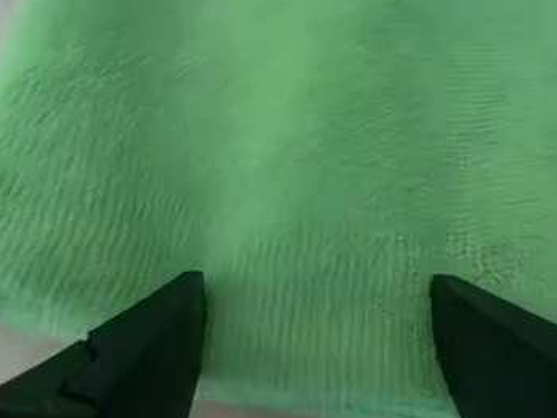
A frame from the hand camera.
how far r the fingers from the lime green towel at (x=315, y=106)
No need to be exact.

roughly 0.05 metres

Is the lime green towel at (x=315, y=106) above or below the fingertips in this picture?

above

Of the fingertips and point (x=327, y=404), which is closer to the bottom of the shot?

point (x=327, y=404)

